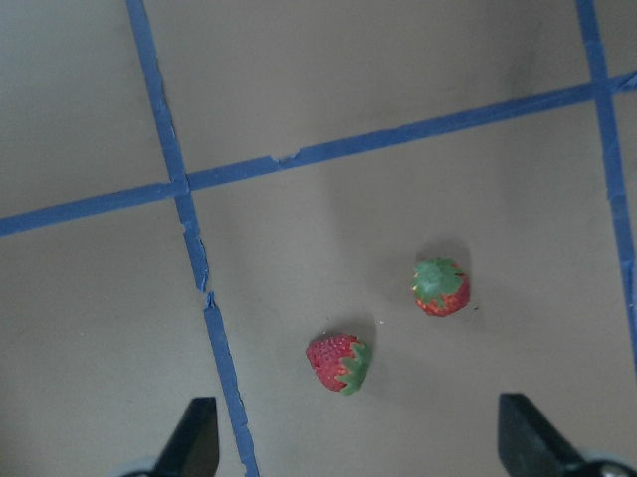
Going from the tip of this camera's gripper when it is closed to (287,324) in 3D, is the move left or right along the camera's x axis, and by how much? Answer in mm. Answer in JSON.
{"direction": "left", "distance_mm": 31}

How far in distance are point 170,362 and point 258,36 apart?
0.192m

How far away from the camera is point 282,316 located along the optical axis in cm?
27.0

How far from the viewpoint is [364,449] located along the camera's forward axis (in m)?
0.280

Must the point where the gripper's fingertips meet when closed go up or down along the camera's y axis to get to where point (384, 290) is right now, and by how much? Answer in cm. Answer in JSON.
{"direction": "up", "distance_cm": 2.8}

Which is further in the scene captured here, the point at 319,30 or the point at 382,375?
the point at 382,375

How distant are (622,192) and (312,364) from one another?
203 millimetres

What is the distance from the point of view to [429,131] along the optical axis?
259mm

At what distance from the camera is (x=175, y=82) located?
255 millimetres

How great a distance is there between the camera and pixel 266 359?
0.273m

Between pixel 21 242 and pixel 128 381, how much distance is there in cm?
10.0

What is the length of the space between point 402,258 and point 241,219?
0.095 metres

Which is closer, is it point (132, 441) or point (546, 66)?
point (546, 66)

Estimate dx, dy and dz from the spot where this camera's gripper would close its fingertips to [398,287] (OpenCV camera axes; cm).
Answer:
(3.4, -3.0, 10.9)

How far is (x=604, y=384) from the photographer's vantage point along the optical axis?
27.7 centimetres

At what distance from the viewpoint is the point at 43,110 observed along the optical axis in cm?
25.5

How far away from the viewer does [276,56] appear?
254 millimetres

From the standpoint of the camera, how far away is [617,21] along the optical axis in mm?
254

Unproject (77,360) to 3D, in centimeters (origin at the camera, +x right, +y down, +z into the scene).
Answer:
(-14.2, 7.1, 27.1)

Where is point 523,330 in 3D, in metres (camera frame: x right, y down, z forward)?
(0.120, 0.054, 0.273)

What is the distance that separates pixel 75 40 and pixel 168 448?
232 millimetres

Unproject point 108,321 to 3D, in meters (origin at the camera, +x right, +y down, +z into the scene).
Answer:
(-0.122, 0.047, 0.268)

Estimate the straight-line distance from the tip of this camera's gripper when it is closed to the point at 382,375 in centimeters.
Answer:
12.0

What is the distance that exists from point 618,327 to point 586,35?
0.555 feet
